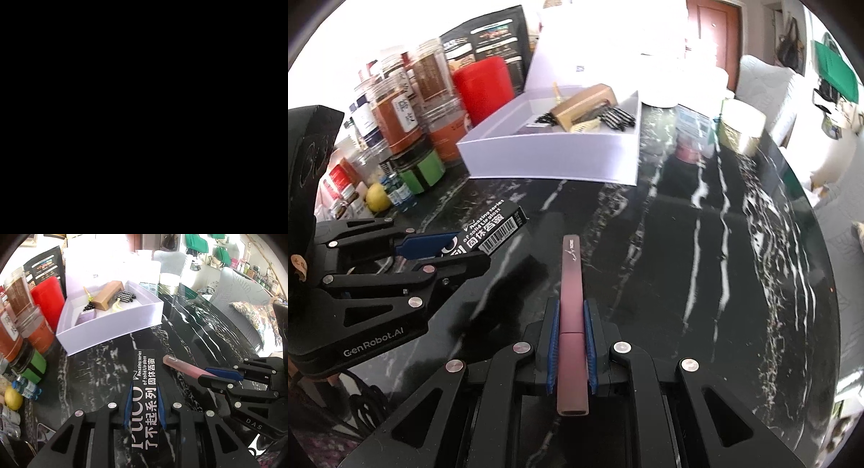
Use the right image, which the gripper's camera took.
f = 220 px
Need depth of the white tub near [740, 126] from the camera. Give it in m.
About 0.293 m

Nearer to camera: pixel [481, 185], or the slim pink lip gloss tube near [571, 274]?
The slim pink lip gloss tube near [571, 274]

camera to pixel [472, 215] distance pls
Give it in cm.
About 23.3 cm

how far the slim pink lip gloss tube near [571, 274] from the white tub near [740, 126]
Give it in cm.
About 45.1 cm

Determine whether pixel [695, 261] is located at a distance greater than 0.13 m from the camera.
Yes

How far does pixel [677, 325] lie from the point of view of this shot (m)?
About 0.135 m

